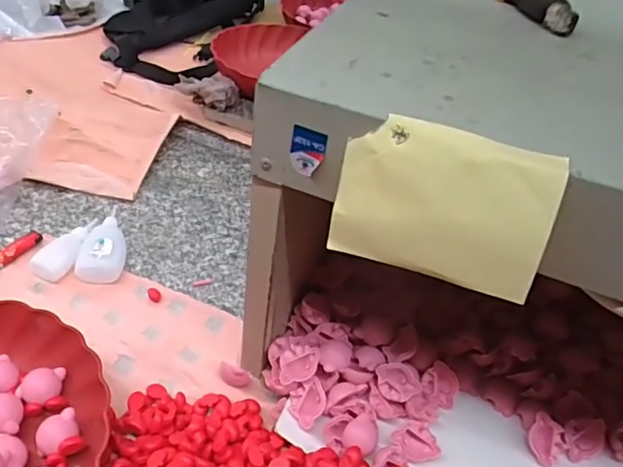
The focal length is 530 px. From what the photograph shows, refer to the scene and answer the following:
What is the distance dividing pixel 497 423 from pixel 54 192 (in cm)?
52.0

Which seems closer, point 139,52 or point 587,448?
point 587,448

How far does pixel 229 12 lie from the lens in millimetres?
1005

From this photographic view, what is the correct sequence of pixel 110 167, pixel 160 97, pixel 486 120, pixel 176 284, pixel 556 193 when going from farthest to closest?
pixel 160 97 > pixel 110 167 > pixel 176 284 > pixel 486 120 > pixel 556 193

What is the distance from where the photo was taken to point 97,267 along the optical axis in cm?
49.8

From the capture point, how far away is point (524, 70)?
1.058 ft

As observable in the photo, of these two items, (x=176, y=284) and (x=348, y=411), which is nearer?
(x=348, y=411)

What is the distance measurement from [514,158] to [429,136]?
0.128 feet

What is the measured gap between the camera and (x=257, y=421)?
0.414m

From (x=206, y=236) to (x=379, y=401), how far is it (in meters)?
0.267

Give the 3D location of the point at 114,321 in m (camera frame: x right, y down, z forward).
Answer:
(-0.182, 0.081, 0.473)

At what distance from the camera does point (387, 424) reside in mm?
423

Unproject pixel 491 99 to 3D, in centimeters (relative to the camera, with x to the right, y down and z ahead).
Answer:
(9.4, -7.0, 28.5)

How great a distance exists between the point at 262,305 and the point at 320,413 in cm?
9.9

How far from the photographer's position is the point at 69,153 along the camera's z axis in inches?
25.05

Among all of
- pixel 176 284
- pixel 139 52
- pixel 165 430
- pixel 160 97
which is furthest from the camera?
pixel 139 52

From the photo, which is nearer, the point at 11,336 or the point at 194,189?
the point at 11,336

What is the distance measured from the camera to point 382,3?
1.227 ft

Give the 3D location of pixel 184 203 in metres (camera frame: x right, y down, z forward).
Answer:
(-0.151, -0.035, 0.616)

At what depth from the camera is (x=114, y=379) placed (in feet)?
1.442

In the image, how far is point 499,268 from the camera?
26.0 cm

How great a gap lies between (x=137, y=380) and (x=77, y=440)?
0.079 metres

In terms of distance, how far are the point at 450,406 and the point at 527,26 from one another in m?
0.294
